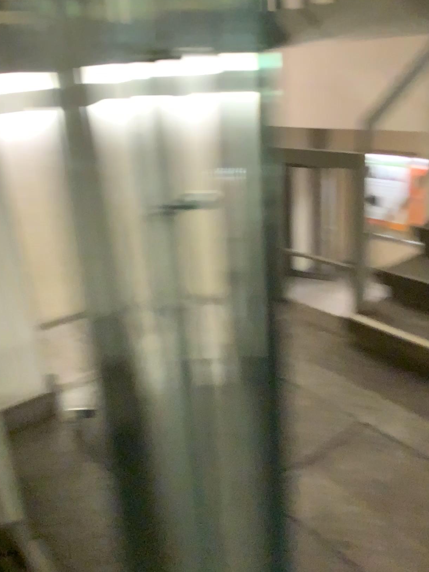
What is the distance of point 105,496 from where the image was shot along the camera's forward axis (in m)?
2.01

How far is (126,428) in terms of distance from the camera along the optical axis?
2415 mm

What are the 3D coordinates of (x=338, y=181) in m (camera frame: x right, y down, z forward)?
(0.63, -0.53, 2.80)

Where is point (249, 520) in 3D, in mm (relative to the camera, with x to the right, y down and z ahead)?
(118, 788, 1897)

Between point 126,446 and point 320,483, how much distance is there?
0.80 metres

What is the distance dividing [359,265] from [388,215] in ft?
0.94

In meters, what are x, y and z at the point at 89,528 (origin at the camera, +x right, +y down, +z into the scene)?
(-0.42, 0.80, 1.86)

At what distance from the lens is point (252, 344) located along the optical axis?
2.85 meters

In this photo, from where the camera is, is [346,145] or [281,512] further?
[346,145]

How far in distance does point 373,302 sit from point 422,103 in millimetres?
976

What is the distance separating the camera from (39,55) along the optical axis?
2.17m

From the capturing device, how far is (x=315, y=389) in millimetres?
2523

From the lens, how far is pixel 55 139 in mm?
2334

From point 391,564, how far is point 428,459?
1.65ft

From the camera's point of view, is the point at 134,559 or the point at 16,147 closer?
the point at 134,559

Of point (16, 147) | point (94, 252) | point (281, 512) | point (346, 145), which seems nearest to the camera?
point (281, 512)

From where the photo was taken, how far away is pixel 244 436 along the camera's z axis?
234 centimetres

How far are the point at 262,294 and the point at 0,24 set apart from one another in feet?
5.86

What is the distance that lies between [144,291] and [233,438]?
197 centimetres

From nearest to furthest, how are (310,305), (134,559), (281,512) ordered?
(134,559) < (281,512) < (310,305)

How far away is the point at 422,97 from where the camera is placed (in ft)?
8.34

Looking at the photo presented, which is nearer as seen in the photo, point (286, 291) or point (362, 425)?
point (362, 425)

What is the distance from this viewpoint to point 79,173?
2423mm
